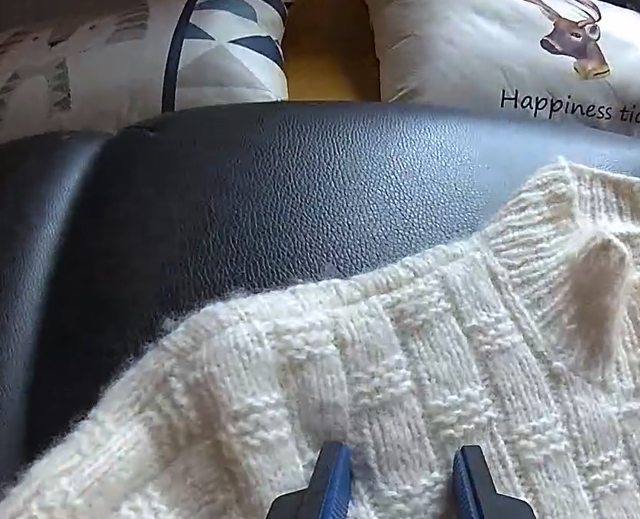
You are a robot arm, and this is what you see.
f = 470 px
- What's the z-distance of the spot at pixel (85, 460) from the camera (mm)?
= 110
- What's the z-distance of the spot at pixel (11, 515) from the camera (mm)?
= 98
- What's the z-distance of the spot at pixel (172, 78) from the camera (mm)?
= 427
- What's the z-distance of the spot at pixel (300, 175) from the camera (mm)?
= 200
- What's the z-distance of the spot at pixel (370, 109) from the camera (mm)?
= 235
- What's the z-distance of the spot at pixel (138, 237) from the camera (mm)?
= 178
